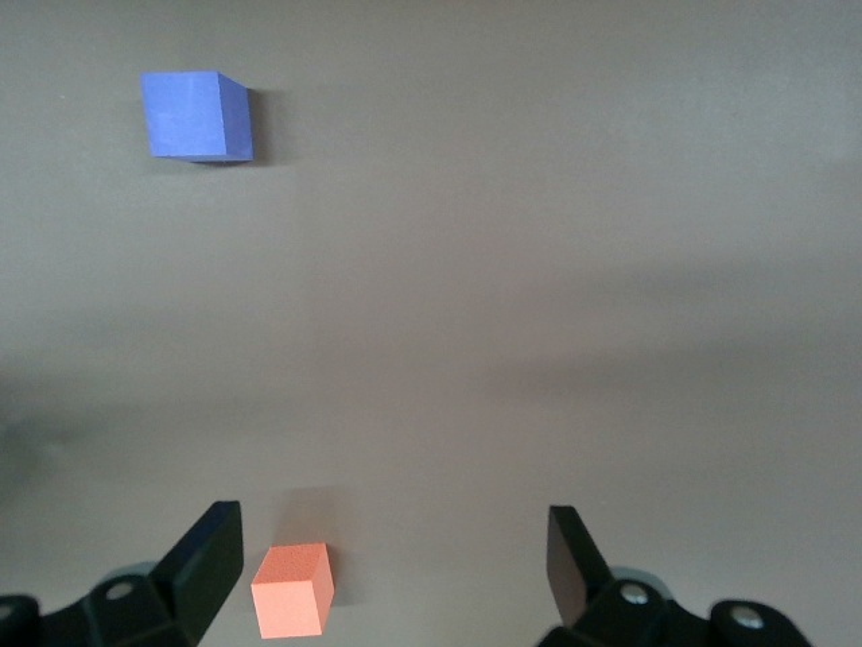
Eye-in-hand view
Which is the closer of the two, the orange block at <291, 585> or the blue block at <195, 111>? the blue block
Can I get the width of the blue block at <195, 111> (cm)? roughly 7.9 cm
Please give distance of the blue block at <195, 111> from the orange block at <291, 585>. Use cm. roughly 42.8 cm
